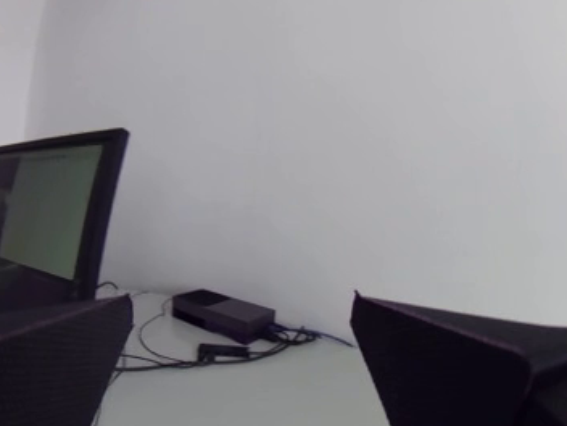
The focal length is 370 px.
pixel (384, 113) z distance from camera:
74.7 cm
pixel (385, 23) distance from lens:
72.6 cm
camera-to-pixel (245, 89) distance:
92.8 cm
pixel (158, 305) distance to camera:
93.8 cm
